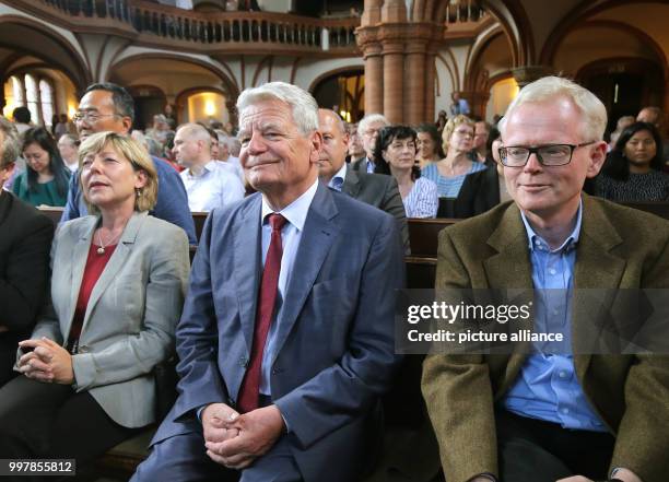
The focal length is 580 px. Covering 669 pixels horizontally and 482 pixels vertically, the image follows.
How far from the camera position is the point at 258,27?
58.6 ft

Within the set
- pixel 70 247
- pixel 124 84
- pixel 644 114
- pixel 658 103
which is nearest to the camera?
pixel 70 247

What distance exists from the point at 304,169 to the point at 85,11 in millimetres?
15112

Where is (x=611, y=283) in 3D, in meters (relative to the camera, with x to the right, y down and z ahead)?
(0.75, 0.12, 1.57)

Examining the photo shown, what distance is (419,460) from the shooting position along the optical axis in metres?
1.80

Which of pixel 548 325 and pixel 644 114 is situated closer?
pixel 548 325

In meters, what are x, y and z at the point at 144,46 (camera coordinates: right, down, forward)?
(-5.45, -5.59, 16.62)

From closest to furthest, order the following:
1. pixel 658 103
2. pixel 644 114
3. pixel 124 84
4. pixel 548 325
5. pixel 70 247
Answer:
pixel 548 325 → pixel 70 247 → pixel 644 114 → pixel 658 103 → pixel 124 84

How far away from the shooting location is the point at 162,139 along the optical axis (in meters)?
8.10

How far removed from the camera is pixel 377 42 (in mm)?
8539

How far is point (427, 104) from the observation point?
28.2ft

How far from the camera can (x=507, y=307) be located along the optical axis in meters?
1.65

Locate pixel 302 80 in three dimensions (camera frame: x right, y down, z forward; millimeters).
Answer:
(-1038, -5175, 18641)

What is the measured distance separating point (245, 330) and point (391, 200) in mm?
1766

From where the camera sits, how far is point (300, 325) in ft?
5.74

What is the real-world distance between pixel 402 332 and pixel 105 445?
109cm

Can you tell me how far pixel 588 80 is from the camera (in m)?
15.5

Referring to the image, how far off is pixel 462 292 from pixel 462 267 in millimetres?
75

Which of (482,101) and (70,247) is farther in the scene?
(482,101)

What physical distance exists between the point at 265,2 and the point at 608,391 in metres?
20.0

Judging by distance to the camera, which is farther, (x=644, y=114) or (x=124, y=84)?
(x=124, y=84)

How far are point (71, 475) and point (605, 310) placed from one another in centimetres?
175

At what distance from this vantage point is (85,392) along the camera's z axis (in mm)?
2014
